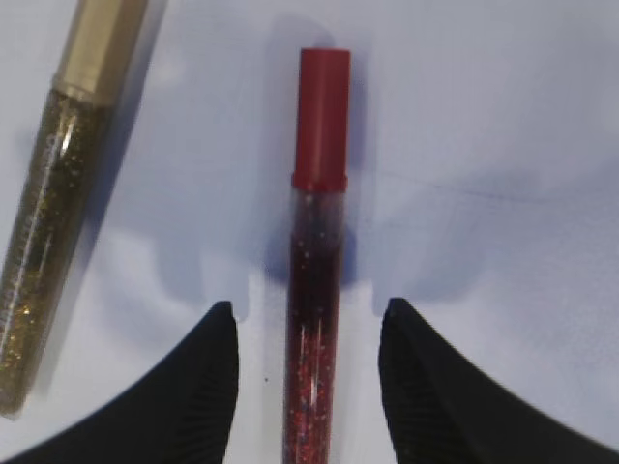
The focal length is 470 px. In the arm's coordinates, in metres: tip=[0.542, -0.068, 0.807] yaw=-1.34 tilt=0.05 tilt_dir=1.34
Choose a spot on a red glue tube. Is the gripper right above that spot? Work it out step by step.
Red glue tube: at (314, 319)
Going straight down, the gripper lands at: (307, 310)
Error right in the image ≈ 0.002 m
Error up in the image ≈ -0.003 m
Image right, in the arm's axes = (cos(yaw), sin(yaw)) = (cos(-1.34), sin(-1.34)) = (0.229, -0.973)
Image up, in the arm's axes = (-sin(yaw), cos(yaw)) = (0.973, 0.229)
Move = error right · image right + error up · image up = 0.002 · (0.229, -0.973) + (-0.003) · (0.973, 0.229) = (-0.002, -0.003) m
New position = tip + move = (0.542, -0.068) + (-0.002, -0.003) = (0.540, -0.071) m
Distance to move = √((-0.002)² + (-0.003)²) = 0.004 m
Lined up (within 0.02 m)? 0.004 < 0.02, so yes
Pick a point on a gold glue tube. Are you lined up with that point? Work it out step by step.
Gold glue tube: at (53, 232)
Going straight down, the gripper lands at: (307, 310)
Error right in the image ≈ -0.062 m
Error up in the image ≈ 0.020 m
Image right, in the arm's axes = (cos(yaw), sin(yaw)) = (cos(-1.34), sin(-1.34)) = (0.229, -0.973)
Image up, in the arm's axes = (-sin(yaw), cos(yaw)) = (0.973, 0.229)
Move = error right · image right + error up · image up = -0.062 · (0.229, -0.973) + 0.020 · (0.973, 0.229) = (0.005, 0.065) m
New position = tip + move = (0.542, -0.068) + (0.005, 0.065) = (0.547, -0.003) m
Distance to move = √(0.005² + 0.065²) = 0.065 m
Lined up (within 0.02 m)? 0.065 ≥ 0.02, so no
